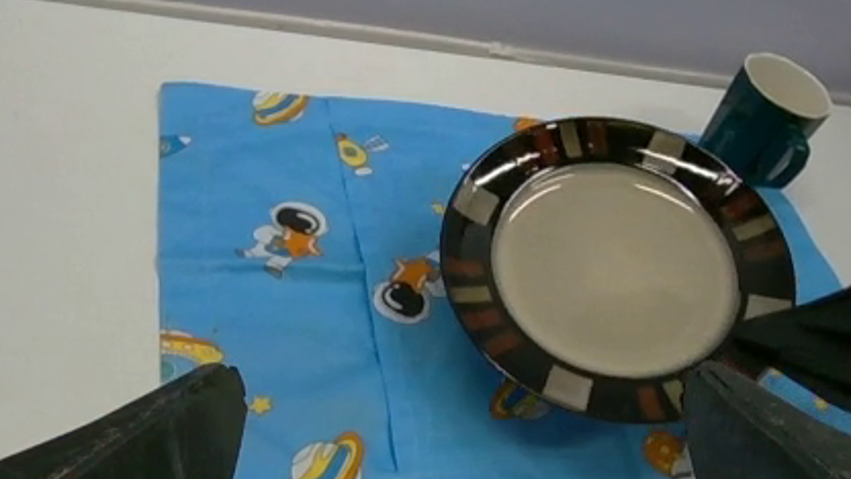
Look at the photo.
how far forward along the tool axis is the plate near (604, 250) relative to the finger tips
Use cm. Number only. 28.4
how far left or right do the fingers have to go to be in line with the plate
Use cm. right by 8.2
